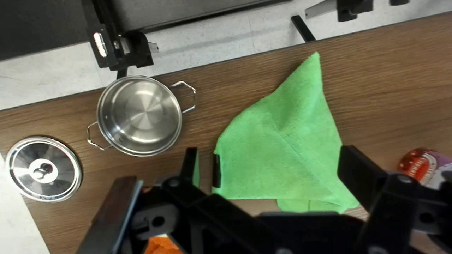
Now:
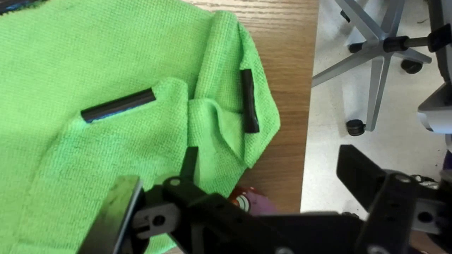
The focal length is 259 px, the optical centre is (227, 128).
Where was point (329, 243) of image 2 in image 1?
on the gripper
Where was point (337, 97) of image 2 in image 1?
out of view
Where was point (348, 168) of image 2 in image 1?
on the gripper
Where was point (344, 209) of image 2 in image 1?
out of view
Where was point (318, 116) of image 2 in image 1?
hidden
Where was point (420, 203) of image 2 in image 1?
on the gripper
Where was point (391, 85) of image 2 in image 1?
out of view
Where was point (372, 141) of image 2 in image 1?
out of view
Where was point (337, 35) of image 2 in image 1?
out of view
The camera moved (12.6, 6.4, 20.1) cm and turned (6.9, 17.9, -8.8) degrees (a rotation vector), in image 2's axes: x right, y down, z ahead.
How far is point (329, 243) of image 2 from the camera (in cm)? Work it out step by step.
Same point in image 1: it moves with the camera, so can't triangulate
Estimated depth ≈ 8.2 cm
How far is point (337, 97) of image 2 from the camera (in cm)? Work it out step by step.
Same point in image 1: out of view, so can't triangulate
Estimated depth ≈ 105.8 cm
